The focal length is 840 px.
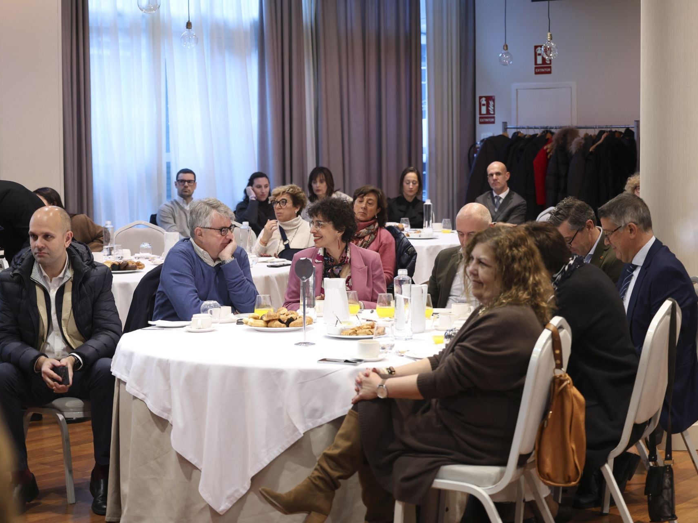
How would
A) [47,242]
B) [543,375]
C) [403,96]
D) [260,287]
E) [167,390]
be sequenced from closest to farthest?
[543,375] → [167,390] → [47,242] → [260,287] → [403,96]

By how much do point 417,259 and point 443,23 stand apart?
4740 mm

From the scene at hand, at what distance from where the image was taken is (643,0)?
449 cm

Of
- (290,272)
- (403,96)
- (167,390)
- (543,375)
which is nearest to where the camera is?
(543,375)

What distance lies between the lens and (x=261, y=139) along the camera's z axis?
938cm

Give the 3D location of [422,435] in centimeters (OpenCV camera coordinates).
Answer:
(23, 54, 260)

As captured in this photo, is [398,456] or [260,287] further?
[260,287]

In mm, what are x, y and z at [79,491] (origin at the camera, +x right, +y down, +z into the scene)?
(-1252, 1069, 3888)

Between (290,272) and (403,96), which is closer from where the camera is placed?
(290,272)

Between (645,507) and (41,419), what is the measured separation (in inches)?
140

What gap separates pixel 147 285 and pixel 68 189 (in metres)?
4.33

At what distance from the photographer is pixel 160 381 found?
3069 millimetres

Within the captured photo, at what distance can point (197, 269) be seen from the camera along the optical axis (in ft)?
13.3

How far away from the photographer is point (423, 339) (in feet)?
10.9

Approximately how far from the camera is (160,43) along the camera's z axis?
28.2 ft

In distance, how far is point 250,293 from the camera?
164 inches

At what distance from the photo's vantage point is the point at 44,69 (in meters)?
7.17

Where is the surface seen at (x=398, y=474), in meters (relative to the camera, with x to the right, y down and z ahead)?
(0.15, 0.65, 2.56)

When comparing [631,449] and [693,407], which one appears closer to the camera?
[693,407]

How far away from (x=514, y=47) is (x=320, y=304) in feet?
24.8

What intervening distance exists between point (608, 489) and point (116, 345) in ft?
7.28

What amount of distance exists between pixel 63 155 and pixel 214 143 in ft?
5.64

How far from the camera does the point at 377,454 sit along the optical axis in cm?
263
